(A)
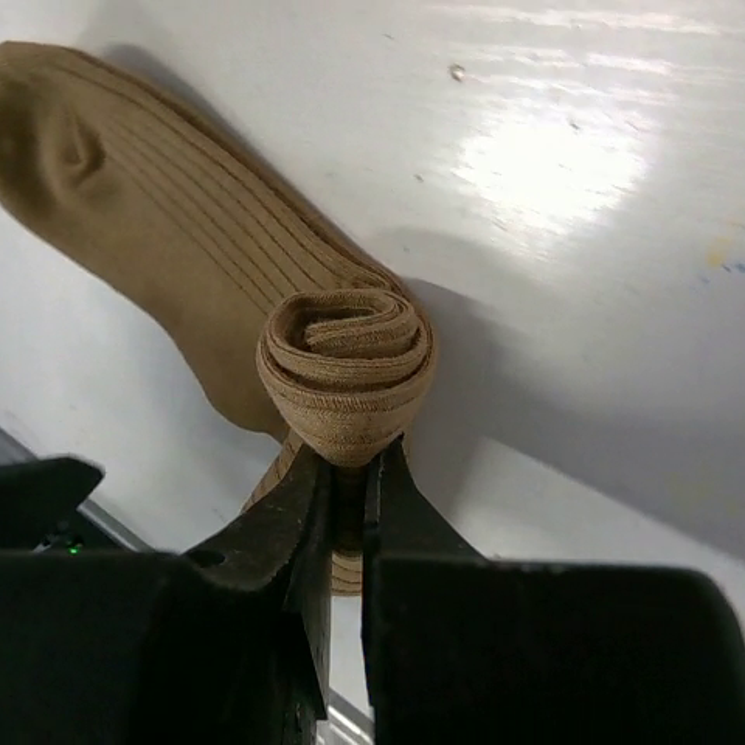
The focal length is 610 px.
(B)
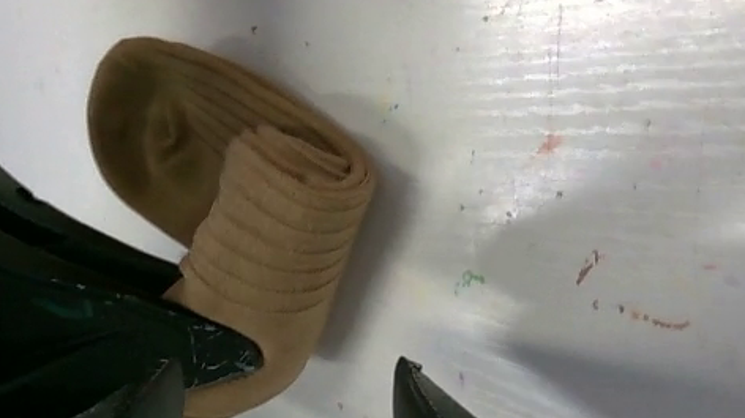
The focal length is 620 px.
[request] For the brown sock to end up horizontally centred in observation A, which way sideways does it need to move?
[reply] right
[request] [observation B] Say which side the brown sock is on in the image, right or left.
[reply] left
